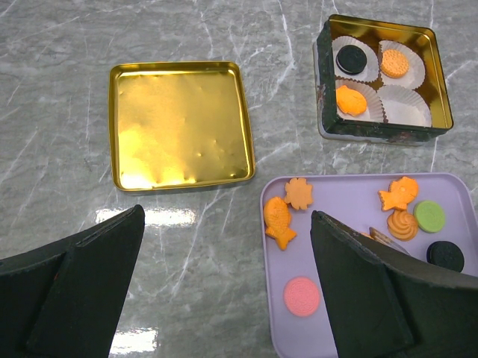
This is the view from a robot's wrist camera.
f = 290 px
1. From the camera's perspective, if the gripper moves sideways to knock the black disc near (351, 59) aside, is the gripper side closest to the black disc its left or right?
right
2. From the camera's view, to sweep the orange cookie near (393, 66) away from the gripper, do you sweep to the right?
yes
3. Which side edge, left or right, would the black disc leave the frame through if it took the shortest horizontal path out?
right
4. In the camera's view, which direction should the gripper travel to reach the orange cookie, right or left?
right
